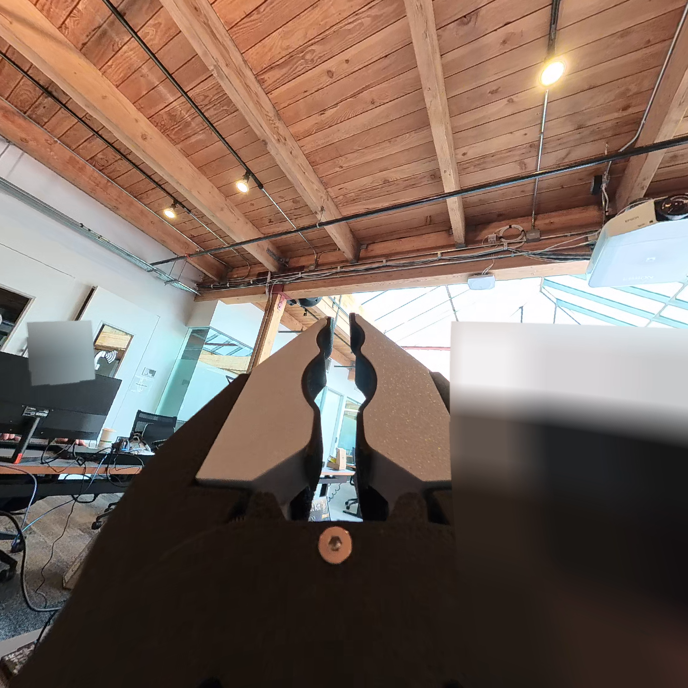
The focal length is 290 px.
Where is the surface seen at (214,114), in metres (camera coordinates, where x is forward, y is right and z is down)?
(2.454, -1.101, -1.951)

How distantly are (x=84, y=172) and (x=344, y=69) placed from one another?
10.382 ft

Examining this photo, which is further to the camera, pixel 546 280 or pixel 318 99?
pixel 546 280

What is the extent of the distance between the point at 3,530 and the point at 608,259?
4.58m

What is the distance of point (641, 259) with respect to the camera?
75.84 inches

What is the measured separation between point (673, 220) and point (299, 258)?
11.835 ft

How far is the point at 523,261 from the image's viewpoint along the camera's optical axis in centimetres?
267.1

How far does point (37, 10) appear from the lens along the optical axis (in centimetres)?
199.6

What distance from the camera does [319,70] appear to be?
2.01 metres

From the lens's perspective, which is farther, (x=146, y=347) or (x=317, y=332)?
(x=146, y=347)

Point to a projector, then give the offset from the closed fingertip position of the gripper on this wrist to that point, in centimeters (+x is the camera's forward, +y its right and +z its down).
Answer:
(640,245), offset (167.1, 187.4, -60.5)

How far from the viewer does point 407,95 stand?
2042mm

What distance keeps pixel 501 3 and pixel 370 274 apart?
220.9cm

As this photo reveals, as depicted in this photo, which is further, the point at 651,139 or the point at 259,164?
the point at 259,164

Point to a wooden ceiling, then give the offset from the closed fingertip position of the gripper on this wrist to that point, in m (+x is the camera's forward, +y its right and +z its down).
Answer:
(335, 111), offset (2.092, -0.068, -1.790)

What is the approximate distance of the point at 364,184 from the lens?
2.80 metres

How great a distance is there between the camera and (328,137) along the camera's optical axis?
2447 millimetres

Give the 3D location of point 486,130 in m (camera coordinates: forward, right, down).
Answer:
(2.161, 1.066, -1.600)

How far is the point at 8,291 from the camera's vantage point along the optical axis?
318.6 cm
